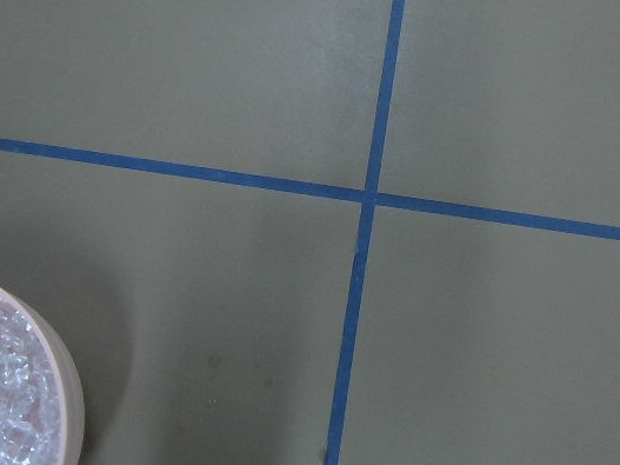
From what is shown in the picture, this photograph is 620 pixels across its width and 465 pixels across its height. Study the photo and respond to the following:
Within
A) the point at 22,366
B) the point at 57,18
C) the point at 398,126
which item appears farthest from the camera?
the point at 57,18

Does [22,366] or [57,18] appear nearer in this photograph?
[22,366]

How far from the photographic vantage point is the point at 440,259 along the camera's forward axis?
1.360 ft

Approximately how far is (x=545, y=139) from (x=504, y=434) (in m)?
0.227

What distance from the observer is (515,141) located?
0.432 m

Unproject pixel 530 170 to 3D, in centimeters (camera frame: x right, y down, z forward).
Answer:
(17.2, -4.9, 42.7)

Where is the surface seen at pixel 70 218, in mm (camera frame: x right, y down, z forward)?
(-190, -11, 429)

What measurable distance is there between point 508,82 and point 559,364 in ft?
0.731

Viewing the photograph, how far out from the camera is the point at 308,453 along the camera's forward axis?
15.34 inches

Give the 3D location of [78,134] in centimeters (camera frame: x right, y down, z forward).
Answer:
(-19.0, -8.0, 44.3)

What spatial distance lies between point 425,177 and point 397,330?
12.1cm

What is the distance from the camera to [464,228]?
0.419 meters

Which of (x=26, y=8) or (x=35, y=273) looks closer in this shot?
(x=35, y=273)

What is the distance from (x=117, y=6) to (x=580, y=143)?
40.2 cm

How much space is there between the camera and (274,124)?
44.0 cm

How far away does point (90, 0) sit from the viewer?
1.536 ft

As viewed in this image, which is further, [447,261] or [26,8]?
[26,8]

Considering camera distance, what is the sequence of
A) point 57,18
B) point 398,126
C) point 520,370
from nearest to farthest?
1. point 520,370
2. point 398,126
3. point 57,18

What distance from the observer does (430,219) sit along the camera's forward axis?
42.1 cm

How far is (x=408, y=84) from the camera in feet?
1.457

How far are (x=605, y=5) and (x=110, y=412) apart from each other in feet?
1.679

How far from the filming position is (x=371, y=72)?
447mm

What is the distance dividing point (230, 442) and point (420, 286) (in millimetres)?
179
